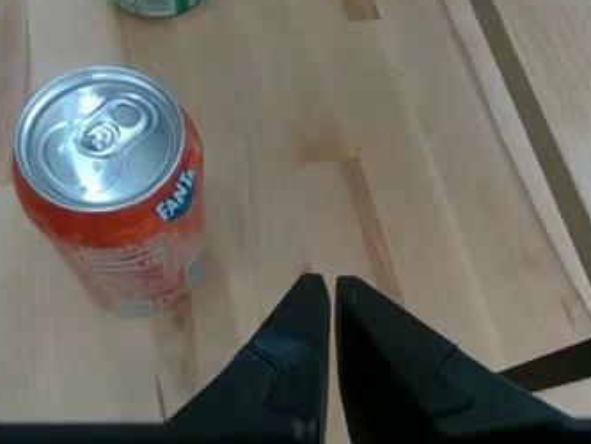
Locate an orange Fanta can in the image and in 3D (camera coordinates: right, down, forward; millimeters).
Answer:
(109,183), at (-59, -12, 182)

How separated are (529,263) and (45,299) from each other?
258 millimetres

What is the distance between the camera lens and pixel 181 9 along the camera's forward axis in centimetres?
34.3

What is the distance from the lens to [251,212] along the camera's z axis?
314 mm

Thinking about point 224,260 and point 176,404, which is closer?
point 176,404

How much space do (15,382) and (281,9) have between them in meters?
0.26

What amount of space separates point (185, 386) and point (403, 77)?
0.22m

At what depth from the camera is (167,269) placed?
232mm

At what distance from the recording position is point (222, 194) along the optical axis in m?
0.32

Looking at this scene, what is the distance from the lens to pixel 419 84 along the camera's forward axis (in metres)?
0.36

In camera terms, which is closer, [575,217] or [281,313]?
[281,313]

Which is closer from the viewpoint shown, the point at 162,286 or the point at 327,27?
the point at 162,286

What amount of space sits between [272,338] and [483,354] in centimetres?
25.0

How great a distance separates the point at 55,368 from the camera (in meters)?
0.27

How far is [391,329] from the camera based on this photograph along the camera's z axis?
0.08m

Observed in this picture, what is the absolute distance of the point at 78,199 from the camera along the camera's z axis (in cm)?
17.9

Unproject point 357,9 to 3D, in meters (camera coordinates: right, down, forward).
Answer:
(0.041, -0.140, 0.377)

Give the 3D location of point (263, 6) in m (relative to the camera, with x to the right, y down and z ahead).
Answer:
(-0.021, -0.139, 0.368)
